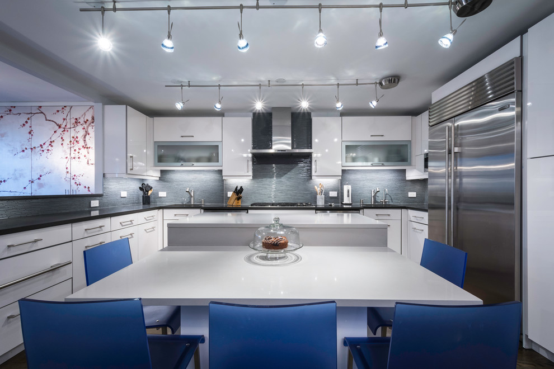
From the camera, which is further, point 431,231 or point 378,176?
point 378,176

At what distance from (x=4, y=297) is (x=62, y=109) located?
2896mm

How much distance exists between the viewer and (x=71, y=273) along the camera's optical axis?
220cm

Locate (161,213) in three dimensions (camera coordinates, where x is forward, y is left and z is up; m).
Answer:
(3.80, 1.71, -0.43)

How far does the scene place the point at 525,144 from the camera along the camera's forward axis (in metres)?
1.79

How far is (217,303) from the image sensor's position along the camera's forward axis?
0.67m

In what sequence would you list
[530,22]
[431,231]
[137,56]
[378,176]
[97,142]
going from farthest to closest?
[378,176], [97,142], [431,231], [137,56], [530,22]

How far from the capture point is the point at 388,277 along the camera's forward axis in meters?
1.08

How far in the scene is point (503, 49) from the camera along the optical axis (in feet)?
6.41

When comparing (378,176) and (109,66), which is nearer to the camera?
(109,66)

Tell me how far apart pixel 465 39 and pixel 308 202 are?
2.82 m

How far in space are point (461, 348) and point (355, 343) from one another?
0.43m

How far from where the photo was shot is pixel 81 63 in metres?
2.45

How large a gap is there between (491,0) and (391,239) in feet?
9.68

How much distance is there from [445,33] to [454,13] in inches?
9.5

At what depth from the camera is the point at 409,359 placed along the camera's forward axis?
0.71 meters

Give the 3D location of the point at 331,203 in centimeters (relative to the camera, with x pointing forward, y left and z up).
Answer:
(422, -89, -31)

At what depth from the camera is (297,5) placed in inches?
66.1

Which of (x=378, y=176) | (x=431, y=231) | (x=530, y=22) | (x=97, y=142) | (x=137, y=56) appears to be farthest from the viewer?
(x=378, y=176)

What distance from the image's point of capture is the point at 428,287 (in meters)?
0.97

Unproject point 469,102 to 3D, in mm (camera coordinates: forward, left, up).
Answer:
(2262, -1698, 727)

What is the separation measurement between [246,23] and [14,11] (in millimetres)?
1549

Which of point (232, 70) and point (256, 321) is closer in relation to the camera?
point (256, 321)
